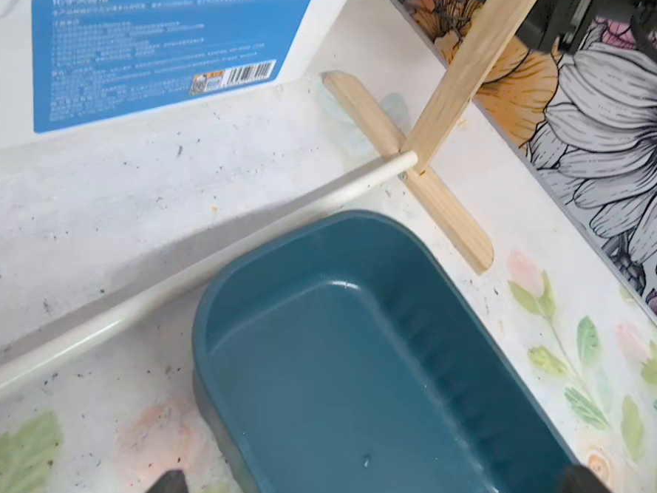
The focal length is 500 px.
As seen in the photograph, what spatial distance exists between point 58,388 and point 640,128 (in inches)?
22.91

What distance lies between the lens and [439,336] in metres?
0.333

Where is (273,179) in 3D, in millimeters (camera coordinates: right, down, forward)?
(-41, -51, 394)

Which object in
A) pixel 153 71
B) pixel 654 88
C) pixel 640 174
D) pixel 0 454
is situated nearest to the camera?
pixel 0 454

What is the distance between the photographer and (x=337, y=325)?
1.131ft

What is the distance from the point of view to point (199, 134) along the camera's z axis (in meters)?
0.386

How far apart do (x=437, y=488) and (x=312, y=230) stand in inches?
6.76

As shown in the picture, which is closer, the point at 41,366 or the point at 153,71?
the point at 41,366

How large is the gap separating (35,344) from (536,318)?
14.59 inches

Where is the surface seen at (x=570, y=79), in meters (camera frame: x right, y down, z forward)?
(0.294, -0.190, 0.562)

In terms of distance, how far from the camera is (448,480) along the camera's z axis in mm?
322

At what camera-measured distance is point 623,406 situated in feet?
1.389

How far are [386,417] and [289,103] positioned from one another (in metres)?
0.260

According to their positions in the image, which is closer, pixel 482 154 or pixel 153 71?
pixel 153 71

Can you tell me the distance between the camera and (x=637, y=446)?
1.334 ft

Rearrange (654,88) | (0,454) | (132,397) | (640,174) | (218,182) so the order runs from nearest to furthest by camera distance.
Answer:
1. (0,454)
2. (132,397)
3. (218,182)
4. (654,88)
5. (640,174)

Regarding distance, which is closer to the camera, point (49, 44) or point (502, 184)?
point (49, 44)

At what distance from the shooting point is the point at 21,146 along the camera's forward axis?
329 mm

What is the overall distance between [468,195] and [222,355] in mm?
288

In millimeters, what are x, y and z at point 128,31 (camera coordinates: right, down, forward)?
(-110, -114, 287)

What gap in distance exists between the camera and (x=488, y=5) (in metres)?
0.343

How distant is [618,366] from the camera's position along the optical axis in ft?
1.462

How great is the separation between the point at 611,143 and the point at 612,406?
29.4cm
